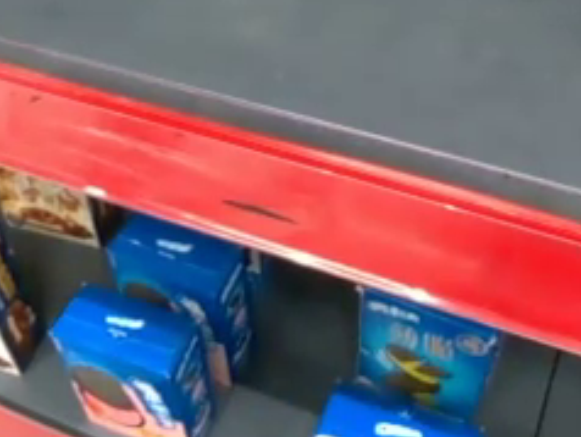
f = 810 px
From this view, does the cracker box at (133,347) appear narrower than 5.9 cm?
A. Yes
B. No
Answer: B.
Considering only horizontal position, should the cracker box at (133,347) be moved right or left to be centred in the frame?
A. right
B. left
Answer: A.
